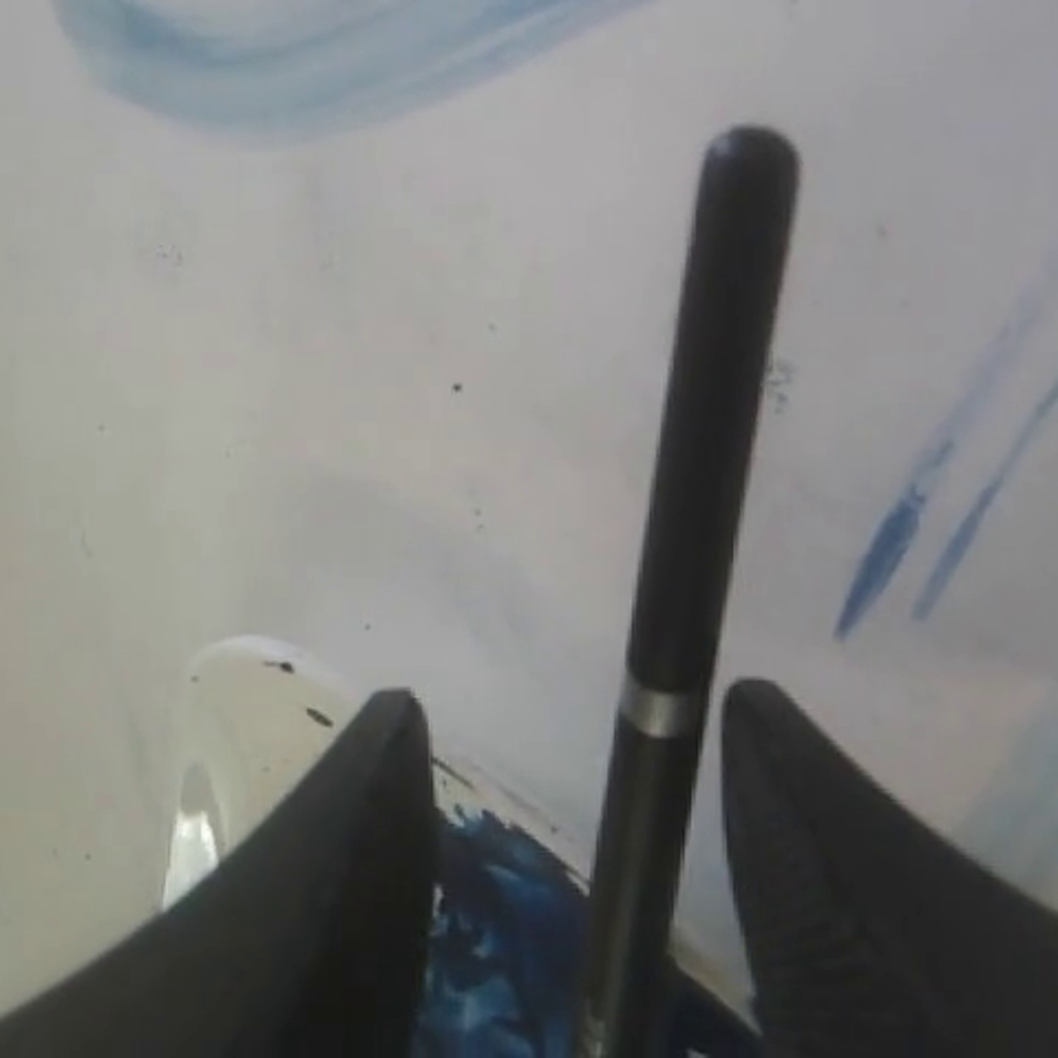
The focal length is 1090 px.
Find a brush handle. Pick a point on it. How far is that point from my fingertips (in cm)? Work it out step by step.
Where the fingertips would meet: at (566, 788), depth ≈ 12.0 cm
Brush handle: at (734, 274), depth ≈ 12.7 cm
Ahead = object depth - fingertip depth = 12.7 - 12.0 = 0.7 cm
Right of the fingertips ≈ 2.0 cm
Down from the fingertips ≈ -5.8 cm
Total distance = √(ahead² + right² + down²) = √(0.7² + 2.0² + (-5.8)²) = 6.2 cm
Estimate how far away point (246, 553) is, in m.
0.221
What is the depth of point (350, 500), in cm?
19.4
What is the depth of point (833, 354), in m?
0.125
